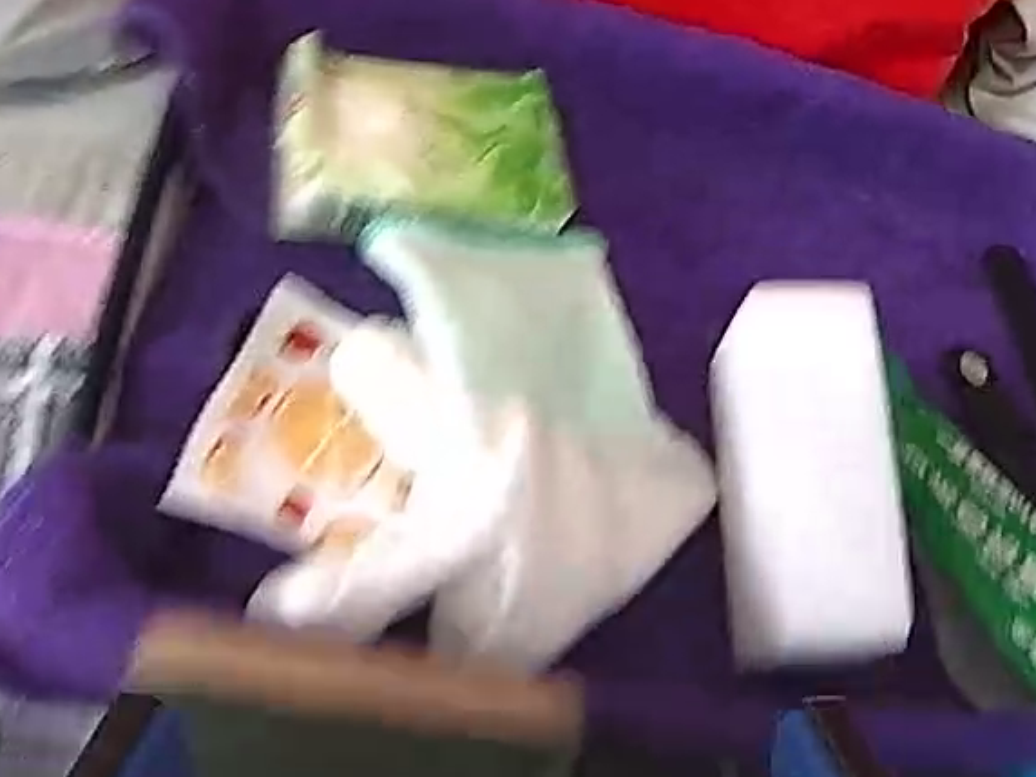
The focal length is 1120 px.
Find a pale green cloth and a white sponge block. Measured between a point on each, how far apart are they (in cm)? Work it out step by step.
Pale green cloth: pixel (537, 335), depth: about 25.4 cm
White sponge block: pixel (808, 471), depth: about 22.8 cm
Difference across the image: about 6.4 cm
Depth difference = 25.4 - 22.8 = 2.6 cm
Distance = sqrt(difference across the image^2 + depth difference^2) = sqrt(6.4^2 + 2.6^2) = 6.9 cm
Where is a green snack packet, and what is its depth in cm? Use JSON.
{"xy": [1016, 535], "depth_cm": 27.5}
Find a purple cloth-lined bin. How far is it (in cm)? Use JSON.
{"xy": [881, 191], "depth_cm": 34.7}
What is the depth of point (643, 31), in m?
0.314
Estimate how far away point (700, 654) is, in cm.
26.0
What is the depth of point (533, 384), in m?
0.240
